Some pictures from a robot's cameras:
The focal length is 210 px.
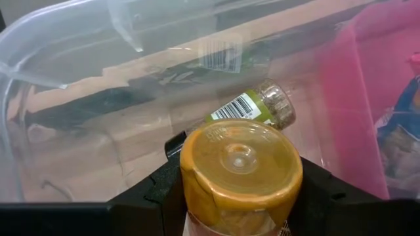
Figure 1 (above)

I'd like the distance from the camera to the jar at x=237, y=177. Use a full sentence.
From the viewpoint of this photo, the jar at x=237, y=177 is 0.073 meters away.
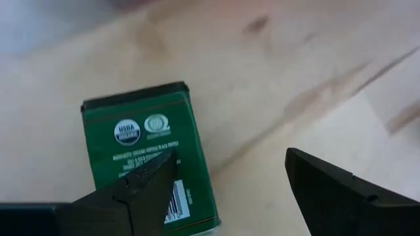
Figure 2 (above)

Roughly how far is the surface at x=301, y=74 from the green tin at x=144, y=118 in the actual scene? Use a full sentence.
The distance from the surface at x=301, y=74 to the green tin at x=144, y=118 is 0.115 meters.
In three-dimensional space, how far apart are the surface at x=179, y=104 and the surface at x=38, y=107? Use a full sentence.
As the crow flies, the surface at x=179, y=104 to the surface at x=38, y=107 is 0.092 meters.
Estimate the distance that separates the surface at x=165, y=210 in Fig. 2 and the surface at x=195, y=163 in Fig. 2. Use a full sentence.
The estimated distance from the surface at x=195, y=163 in Fig. 2 to the surface at x=165, y=210 in Fig. 2 is 0.026 meters.
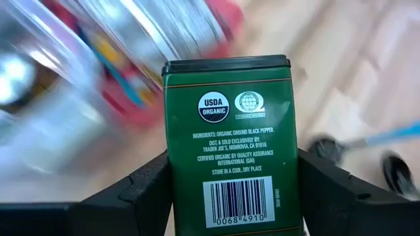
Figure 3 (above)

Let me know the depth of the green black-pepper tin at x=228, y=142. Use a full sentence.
From the lens, the green black-pepper tin at x=228, y=142 is about 0.084 meters away.
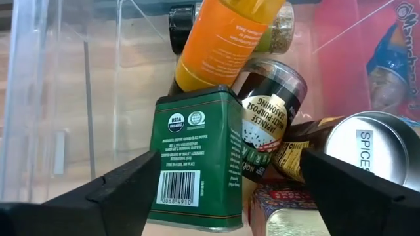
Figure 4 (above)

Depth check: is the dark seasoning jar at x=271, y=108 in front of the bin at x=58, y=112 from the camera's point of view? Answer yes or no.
yes
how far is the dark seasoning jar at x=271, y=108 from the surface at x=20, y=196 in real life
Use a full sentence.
Between the surface at x=20, y=196 and the dark seasoning jar at x=271, y=108, the distance is 0.235 meters.
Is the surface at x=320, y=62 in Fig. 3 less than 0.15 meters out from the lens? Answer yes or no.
no
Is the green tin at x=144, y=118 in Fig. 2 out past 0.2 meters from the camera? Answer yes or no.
no
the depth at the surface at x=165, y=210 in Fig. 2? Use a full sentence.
From where the picture was taken, the surface at x=165, y=210 in Fig. 2 is about 0.090 meters away.
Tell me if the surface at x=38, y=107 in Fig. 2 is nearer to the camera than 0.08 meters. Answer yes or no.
no
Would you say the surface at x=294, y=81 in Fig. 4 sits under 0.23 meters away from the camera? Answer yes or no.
yes
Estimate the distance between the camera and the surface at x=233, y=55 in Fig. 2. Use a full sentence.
The image puts the surface at x=233, y=55 in Fig. 2 at a depth of 0.148 meters.
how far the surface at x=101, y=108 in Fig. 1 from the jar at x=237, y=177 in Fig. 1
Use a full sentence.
The vector from the surface at x=101, y=108 in Fig. 1 to the jar at x=237, y=177 in Fig. 1 has a length of 0.183 meters.
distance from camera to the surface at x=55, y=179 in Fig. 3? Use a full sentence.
By my estimate, the surface at x=55, y=179 in Fig. 3 is 0.235 meters from the camera.
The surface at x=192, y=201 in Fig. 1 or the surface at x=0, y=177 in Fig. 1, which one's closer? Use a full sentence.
Measured from the camera, the closer of the surface at x=0, y=177 in Fig. 1 and the surface at x=192, y=201 in Fig. 1 is the surface at x=192, y=201 in Fig. 1.
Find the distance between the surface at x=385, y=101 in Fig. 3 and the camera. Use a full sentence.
The range from the camera to the surface at x=385, y=101 in Fig. 3 is 0.288 meters.
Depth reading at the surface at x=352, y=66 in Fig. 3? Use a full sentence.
The estimated depth of the surface at x=352, y=66 in Fig. 3 from the camera is 0.304 meters.
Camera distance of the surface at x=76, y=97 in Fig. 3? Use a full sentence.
The depth of the surface at x=76, y=97 in Fig. 3 is 0.215 meters.
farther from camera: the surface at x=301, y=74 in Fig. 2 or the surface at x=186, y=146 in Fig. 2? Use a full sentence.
For the surface at x=301, y=74 in Fig. 2 versus the surface at x=186, y=146 in Fig. 2, the deeper object is the surface at x=301, y=74 in Fig. 2.
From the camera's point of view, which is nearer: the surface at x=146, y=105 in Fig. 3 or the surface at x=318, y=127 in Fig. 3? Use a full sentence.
Of the surface at x=318, y=127 in Fig. 3 and the surface at x=146, y=105 in Fig. 3, the one nearer the lens is the surface at x=146, y=105 in Fig. 3.
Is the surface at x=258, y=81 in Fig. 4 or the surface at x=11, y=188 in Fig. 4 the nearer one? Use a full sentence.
In the depth comparison of the surface at x=258, y=81 in Fig. 4 and the surface at x=11, y=188 in Fig. 4, the closer one is the surface at x=258, y=81 in Fig. 4.
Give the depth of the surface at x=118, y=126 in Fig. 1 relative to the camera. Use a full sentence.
The distance between the lens and the surface at x=118, y=126 in Fig. 1 is 0.210 meters.
